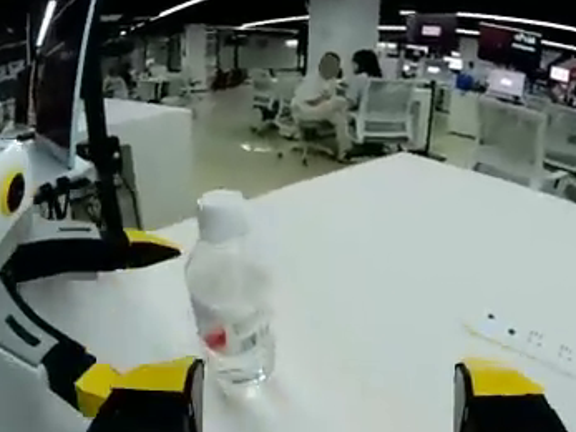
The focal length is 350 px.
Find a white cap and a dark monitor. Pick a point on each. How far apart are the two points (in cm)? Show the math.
White cap: pixel (221, 208), depth ≈ 21.0 cm
Dark monitor: pixel (60, 58), depth ≈ 37.5 cm
Offset in the image plane ≈ 39.9 cm
Depth offset = 37.5 − 21.0 = 16.5 cm
Distance = √(offset in the image plane² + depth offset²) = √(39.9² + 16.5²) = 43.2 cm
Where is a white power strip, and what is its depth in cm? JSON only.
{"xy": [546, 353], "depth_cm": 30.5}
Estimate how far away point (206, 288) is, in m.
0.217
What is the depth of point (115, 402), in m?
0.075
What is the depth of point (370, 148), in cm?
327.0
